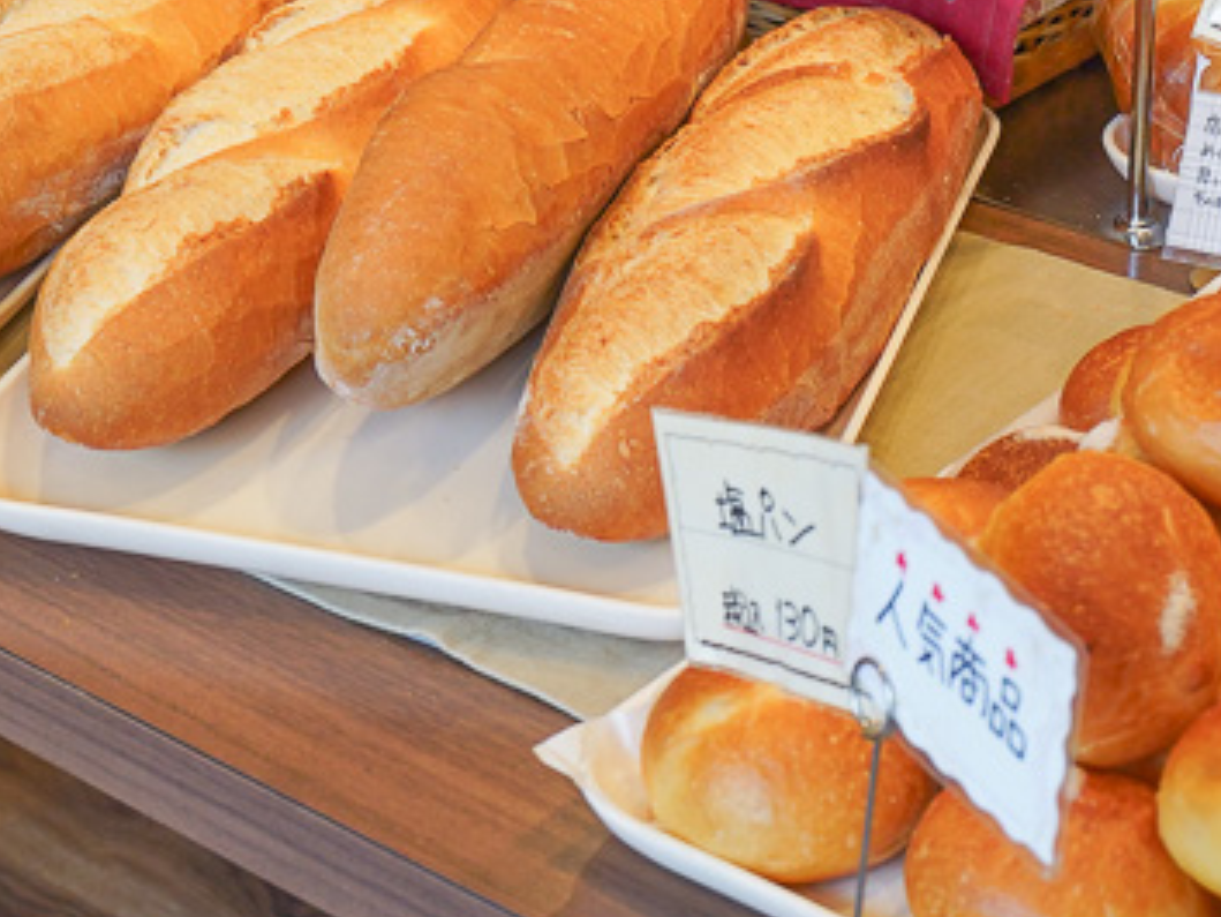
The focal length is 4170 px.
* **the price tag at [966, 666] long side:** 11cm.
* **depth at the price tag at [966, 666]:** 110cm.
